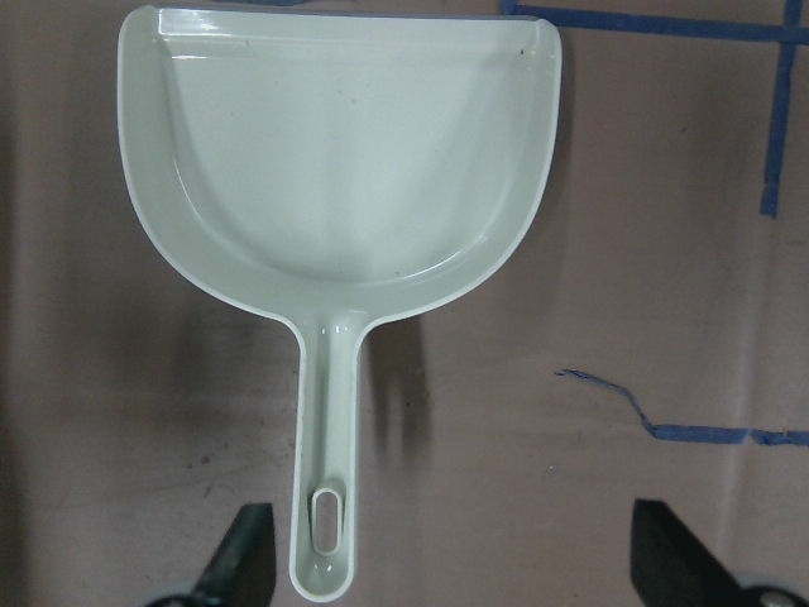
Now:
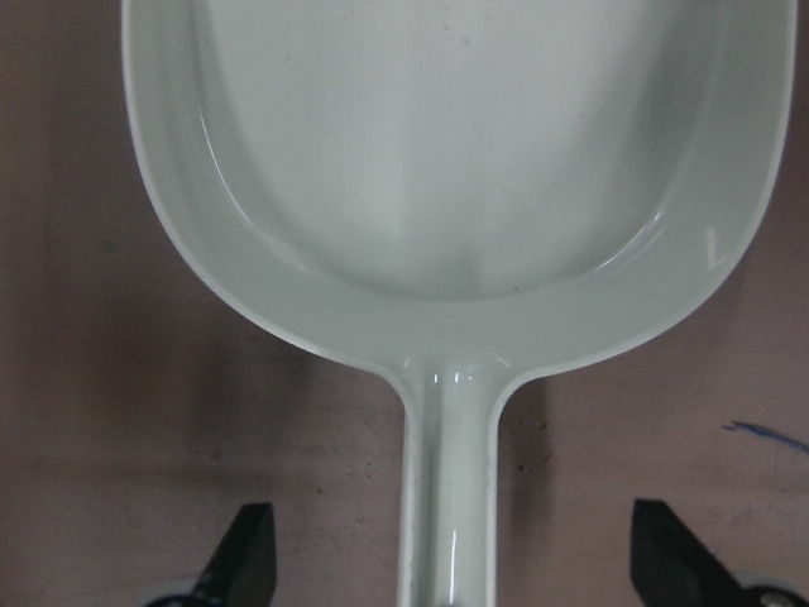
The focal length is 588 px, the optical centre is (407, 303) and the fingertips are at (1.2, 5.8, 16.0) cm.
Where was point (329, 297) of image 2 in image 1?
[262, 279]
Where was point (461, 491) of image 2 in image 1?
[338, 400]
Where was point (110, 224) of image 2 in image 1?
[110, 231]
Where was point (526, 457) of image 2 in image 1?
[411, 396]
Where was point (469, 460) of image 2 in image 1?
[344, 380]
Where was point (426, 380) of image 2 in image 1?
[318, 330]
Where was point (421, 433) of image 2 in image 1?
[314, 363]
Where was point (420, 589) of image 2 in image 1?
[313, 470]
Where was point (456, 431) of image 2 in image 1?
[337, 363]
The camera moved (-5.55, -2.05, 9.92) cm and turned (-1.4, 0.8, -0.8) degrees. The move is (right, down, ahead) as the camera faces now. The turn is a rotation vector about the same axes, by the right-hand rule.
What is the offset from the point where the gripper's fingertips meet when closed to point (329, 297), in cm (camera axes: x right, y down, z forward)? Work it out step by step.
In image 1: (262, 279)
Lens distortion: small
Without the rotation = (262, 279) rotated by (1.4, -0.8, 0.8) degrees = (254, 262)
Shift in x = 254 − 329 = -75 px
Pixels from centre = 254 − 407 = -153 px
Depth = (focal length × move right − pixels from centre × move ahead) / shift = (588 × (-5.55) − (-153) × 9.92) / (-75) = (-3263.4 − (-1517.76)) / (-75) = -1745.64 / (-75) = 23.3 cm
Right of the camera = (x − centre x) × depth / focal length = (329 − 407) × 23.3 / 588 = -3.1 cm
Down from the camera = (y − centre y) × depth / focal length = (297 − 303) × 23.3 / 588 = -0.2 cm
From the fingertips = (right, down, depth) − fingertips = (-3.1, -0.2, 23.3) − (1.2, 5.8, 16.0) = (-4.3, -6.0, 7.3) cm
Between the fingers? no
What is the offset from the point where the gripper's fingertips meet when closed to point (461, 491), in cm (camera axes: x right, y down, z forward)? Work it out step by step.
In image 1: (338, 400)
Lens distortion: small
Without the rotation = (338, 400) rotated by (1.4, -0.8, 0.8) degrees = (329, 384)
Shift in x = 329 − 461 = -132 px
Pixels from centre = 329 − 407 = -78 px
Depth = (focal length × move right − pixels from centre × move ahead) / shift = (588 × (-5.55) − (-78) × 9.92) / (-132) = (-3263.4 − (-773.76)) / (-132) = -2489.64 / (-132) = 18.9 cm
Right of the camera = (x − centre x) × depth / focal length = (461 − 407) × 18.9 / 588 = 1.7 cm
Down from the camera = (y − centre y) × depth / focal length = (491 − 303) × 18.9 / 588 = 6.0 cm
From the fingertips = (right, down, depth) − fingertips = (1.7, 6.0, 18.9) − (1.2, 5.8, 16.0) = (0.5, 0.2, 2.9) cm
Between the fingers? no
